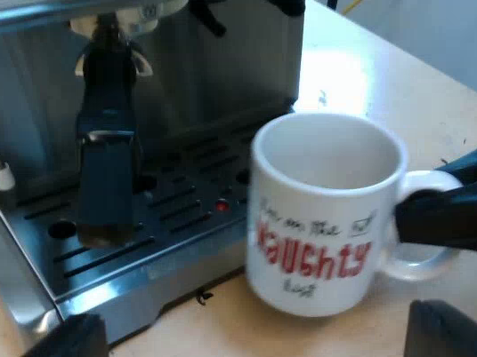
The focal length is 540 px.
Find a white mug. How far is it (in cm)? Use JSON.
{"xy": [326, 213], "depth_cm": 27.7}
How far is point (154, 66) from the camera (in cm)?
39.6
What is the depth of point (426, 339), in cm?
10.6
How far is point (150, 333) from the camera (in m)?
0.38
